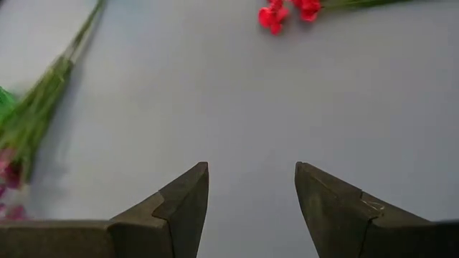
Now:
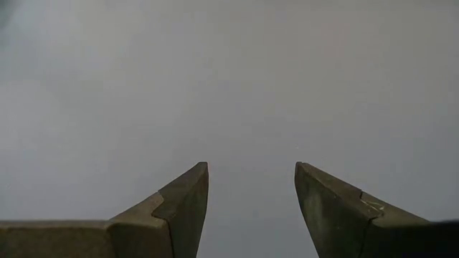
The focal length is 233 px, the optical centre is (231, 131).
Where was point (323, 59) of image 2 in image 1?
[354, 107]
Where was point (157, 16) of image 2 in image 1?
[185, 107]
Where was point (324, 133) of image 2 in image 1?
[378, 186]
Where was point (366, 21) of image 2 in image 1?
[389, 53]
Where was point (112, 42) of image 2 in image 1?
[153, 143]
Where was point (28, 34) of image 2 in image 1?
[86, 154]
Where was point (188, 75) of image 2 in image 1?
[227, 158]
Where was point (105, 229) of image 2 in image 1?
on the gripper
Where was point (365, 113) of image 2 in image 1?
[417, 153]
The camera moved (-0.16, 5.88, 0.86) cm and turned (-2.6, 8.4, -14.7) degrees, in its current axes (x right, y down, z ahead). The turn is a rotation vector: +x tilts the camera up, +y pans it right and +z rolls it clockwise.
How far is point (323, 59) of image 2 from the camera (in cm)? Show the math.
In image 1: (354, 107)
Lens distortion: small
Without the rotation = (354, 107) rotated by (2.6, -8.4, 14.7) degrees = (317, 124)
Disparity in y = 124 - 59 = 65 px
Pixels from centre = 124 - 131 = -7 px
Depth = (focal length * move down - pixels from centre * move ahead) / disparity = (233 * 5.88 - (-7) * 0.86) / 65 = (1370.04 - (-6.02)) / 65 = 1376.06 / 65 = 21.2 cm
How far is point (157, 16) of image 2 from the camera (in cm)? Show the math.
In image 1: (185, 107)
Lens distortion: small
Without the rotation = (185, 107) rotated by (2.6, -8.4, 14.7) degrees = (158, 79)
Disparity in y = 79 - 16 = 63 px
Pixels from centre = 79 - 131 = -52 px
Depth = (focal length * move down - pixels from centre * move ahead) / disparity = (233 * 5.88 - (-52) * 0.86) / 63 = (1370.04 - (-44.72)) / 63 = 1414.76 / 63 = 22.5 cm
